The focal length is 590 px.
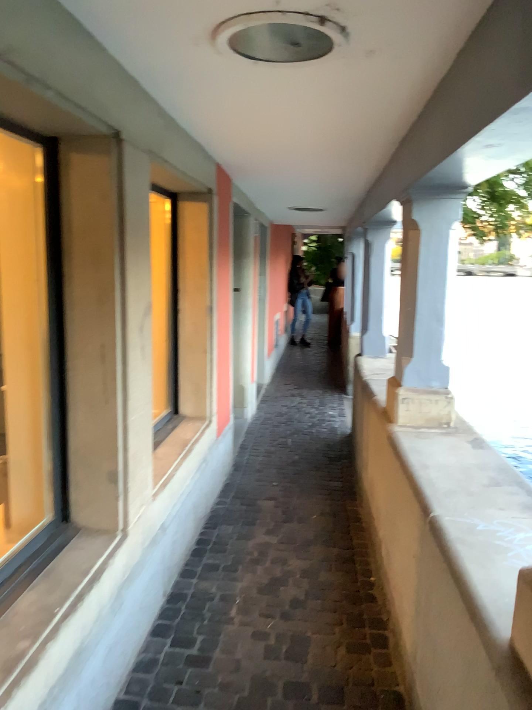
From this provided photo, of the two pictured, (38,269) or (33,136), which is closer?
(33,136)

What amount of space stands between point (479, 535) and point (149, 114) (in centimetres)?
183

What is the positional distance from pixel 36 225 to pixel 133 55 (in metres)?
0.65

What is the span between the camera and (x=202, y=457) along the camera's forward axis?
3.31 meters

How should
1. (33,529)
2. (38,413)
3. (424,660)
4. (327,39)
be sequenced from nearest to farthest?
(327,39) → (424,660) → (33,529) → (38,413)

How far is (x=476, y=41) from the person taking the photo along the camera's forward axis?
161 cm

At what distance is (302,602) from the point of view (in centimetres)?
256

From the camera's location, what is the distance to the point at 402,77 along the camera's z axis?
202cm

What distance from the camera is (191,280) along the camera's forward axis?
3.59m

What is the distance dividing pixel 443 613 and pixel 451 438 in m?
1.06

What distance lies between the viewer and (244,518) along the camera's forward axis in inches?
133

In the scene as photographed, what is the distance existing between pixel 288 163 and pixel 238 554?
2.30 metres

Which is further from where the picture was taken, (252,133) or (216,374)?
(216,374)

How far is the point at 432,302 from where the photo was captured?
2826mm

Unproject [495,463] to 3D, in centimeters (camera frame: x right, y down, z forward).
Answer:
(88, 44, 225)

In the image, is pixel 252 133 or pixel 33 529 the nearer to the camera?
pixel 33 529

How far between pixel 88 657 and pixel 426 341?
6.45 feet

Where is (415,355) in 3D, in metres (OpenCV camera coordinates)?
(0.74, 0.04, 2.90)

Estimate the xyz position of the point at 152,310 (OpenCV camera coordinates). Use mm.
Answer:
(-624, -203, 3268)

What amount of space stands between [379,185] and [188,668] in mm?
3251

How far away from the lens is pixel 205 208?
3.62m

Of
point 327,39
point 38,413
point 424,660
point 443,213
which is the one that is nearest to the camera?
point 327,39

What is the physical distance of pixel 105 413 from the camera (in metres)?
2.10
